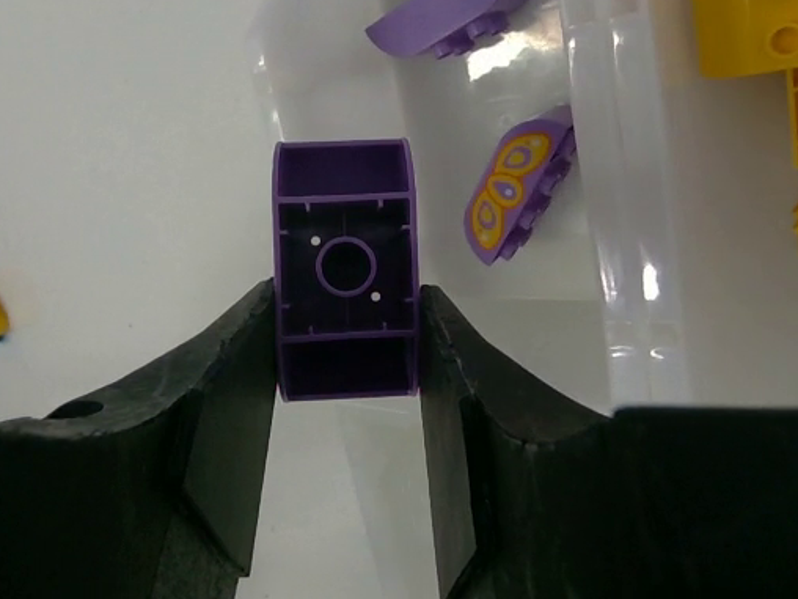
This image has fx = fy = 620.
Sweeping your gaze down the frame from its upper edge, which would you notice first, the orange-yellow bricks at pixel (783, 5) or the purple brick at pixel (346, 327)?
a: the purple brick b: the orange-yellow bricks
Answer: b
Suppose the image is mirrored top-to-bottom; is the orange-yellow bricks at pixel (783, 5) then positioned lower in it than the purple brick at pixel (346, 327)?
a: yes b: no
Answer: a
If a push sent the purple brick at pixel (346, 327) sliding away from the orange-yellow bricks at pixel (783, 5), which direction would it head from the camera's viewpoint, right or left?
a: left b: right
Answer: a
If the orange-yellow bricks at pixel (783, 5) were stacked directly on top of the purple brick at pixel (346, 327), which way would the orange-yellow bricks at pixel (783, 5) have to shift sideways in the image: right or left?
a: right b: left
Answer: b
